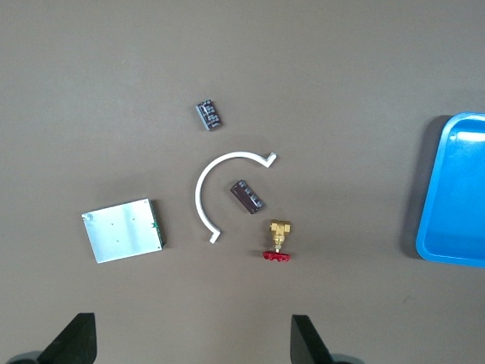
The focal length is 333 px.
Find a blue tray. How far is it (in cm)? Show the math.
Location: (454, 204)
Edge pixels: (450, 118), (450, 263)
Apparent size = 263 - 118 = 145 px
Physical size ≈ 25.6 cm
Distance = focal length * physical size / apparent size = 333 * 25.6 / 145 = 58.8 cm
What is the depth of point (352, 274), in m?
0.642
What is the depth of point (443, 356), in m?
0.666
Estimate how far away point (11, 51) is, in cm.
59.5
